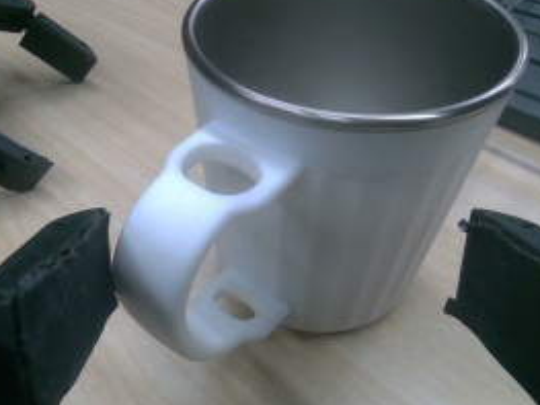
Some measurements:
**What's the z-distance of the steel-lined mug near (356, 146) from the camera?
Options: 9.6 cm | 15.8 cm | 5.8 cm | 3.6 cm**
9.6 cm

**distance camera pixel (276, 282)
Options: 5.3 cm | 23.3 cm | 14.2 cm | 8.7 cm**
14.2 cm

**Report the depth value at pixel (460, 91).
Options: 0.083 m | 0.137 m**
0.137 m

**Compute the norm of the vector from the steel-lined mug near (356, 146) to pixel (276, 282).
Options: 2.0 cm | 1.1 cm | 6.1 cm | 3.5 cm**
6.1 cm

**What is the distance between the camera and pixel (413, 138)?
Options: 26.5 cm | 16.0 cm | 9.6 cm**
9.6 cm

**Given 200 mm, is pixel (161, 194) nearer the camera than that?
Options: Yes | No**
Yes

